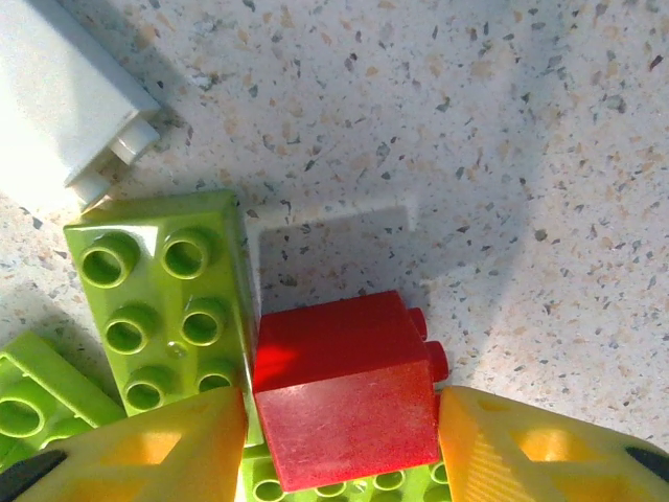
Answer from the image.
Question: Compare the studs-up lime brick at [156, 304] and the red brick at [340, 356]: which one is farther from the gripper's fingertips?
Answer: the studs-up lime brick

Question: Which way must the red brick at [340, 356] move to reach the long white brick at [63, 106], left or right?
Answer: left

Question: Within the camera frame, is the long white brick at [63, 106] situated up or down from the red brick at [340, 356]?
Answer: up

